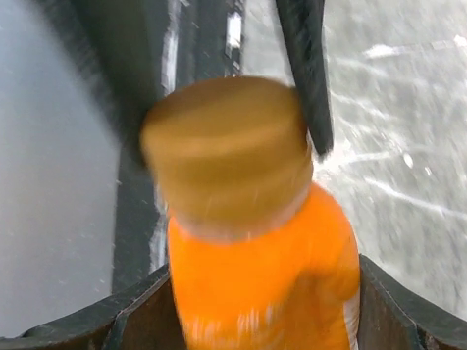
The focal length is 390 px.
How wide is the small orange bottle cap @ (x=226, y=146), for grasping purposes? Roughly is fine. 4 cm
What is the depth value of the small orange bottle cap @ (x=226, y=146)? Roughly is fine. 8 cm
